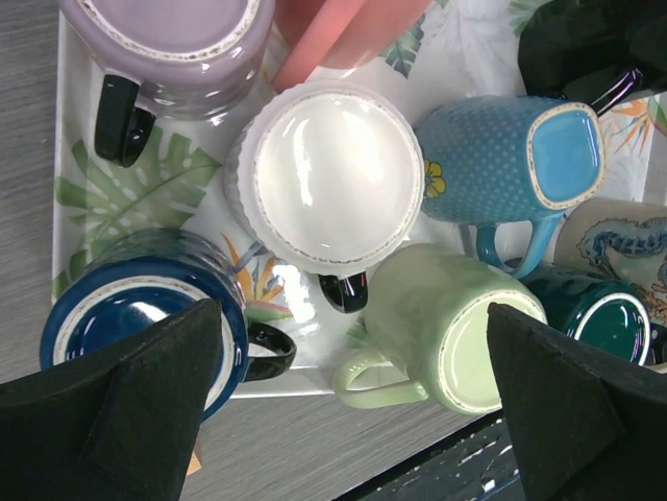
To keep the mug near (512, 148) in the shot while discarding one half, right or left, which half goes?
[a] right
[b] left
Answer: [b]
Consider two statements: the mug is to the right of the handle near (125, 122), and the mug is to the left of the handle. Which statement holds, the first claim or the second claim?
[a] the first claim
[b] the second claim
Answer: [a]
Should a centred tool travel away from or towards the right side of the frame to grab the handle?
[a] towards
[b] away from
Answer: [b]
